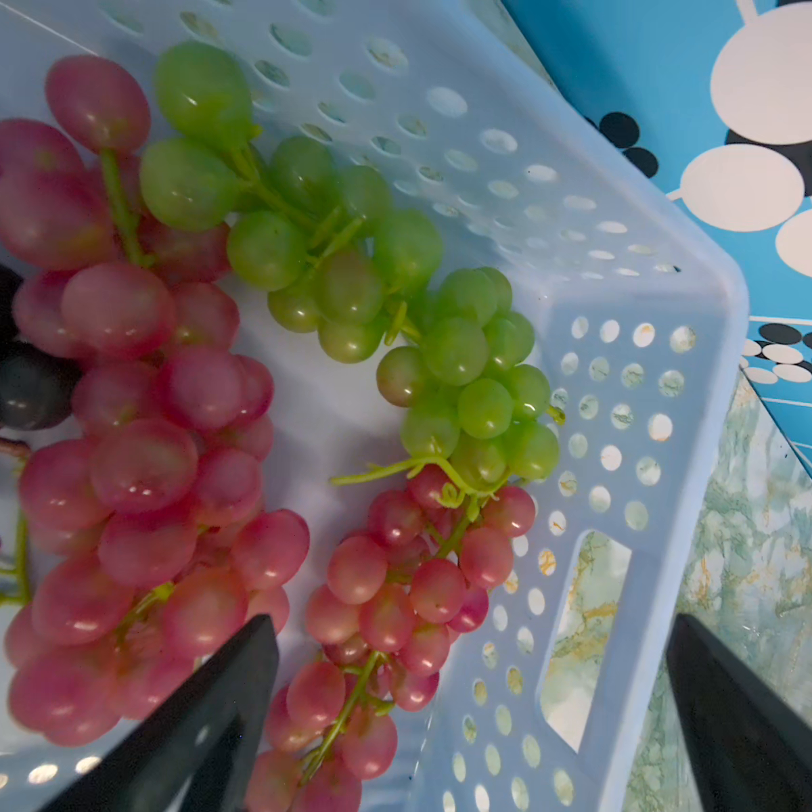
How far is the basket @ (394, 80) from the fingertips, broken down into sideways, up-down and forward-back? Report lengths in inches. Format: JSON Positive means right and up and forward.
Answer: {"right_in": -0.6, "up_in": 3.9, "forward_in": 2.1}
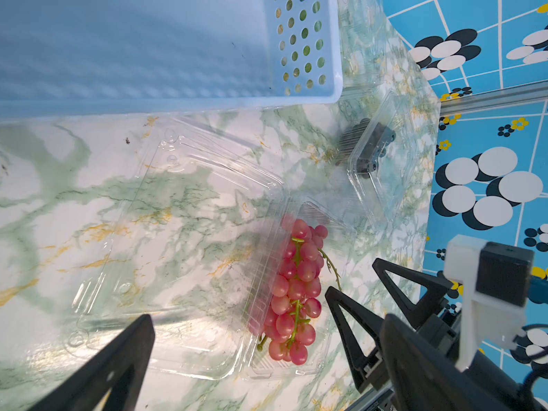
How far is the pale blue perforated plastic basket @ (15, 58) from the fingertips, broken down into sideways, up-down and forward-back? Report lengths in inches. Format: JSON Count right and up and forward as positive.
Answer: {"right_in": -6.1, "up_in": 3.7, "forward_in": 4.0}
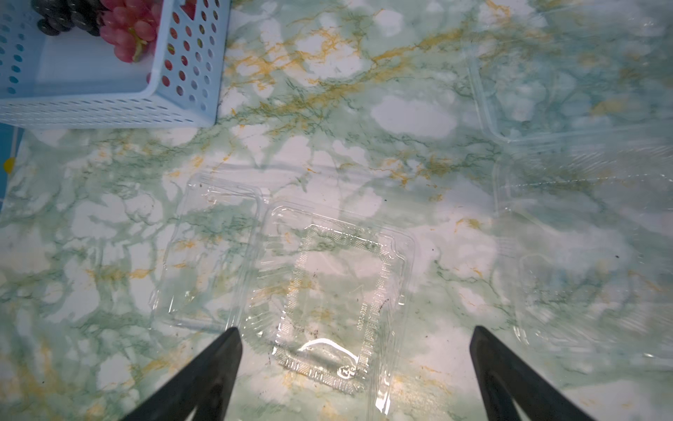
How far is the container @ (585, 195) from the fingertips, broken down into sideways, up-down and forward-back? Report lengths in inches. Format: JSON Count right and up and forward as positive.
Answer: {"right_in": 8.2, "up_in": 0.1, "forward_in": 5.1}
